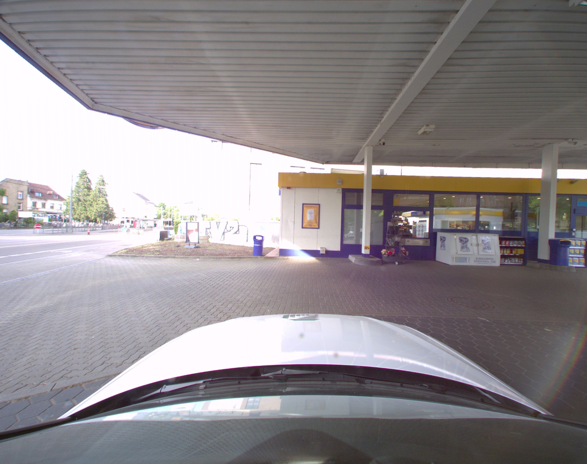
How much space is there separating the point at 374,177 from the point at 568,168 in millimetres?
9797

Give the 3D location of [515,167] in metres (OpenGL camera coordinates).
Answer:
(10.43, 2.95, -10.50)

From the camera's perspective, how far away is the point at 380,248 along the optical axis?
30.5ft

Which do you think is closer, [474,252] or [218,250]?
[474,252]

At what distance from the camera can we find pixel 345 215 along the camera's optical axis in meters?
9.41

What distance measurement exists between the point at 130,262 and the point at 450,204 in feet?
55.1

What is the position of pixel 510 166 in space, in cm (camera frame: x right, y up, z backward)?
(1023, 302, -1056)

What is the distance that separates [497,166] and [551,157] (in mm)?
1770

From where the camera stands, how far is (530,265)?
8.39 metres

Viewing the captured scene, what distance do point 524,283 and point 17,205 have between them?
98.4m

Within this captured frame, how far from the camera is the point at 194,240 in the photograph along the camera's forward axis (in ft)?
42.7

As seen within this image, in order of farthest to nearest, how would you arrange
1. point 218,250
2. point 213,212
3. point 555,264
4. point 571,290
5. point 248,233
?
point 213,212, point 248,233, point 218,250, point 555,264, point 571,290

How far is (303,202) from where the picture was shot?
9.37m

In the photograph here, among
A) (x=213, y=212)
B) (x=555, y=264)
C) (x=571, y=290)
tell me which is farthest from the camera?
(x=213, y=212)

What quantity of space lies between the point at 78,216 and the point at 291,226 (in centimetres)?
8064

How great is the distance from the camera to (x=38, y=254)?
1197 centimetres

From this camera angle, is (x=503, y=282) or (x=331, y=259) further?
(x=331, y=259)

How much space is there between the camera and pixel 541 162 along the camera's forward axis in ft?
27.6

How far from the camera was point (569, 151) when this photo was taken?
29.4ft

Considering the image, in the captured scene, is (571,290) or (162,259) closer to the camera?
(571,290)

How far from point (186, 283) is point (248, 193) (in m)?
35.1

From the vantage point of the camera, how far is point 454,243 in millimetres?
8301

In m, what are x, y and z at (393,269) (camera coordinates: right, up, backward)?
(3.17, -1.27, -7.24)
